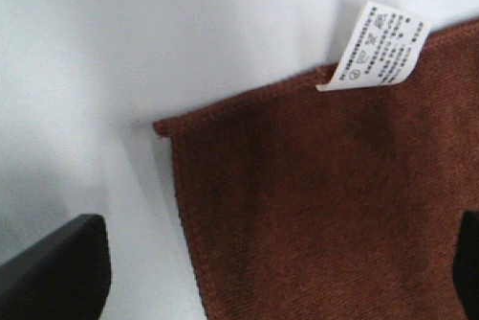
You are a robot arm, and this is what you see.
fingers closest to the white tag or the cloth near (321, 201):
cloth
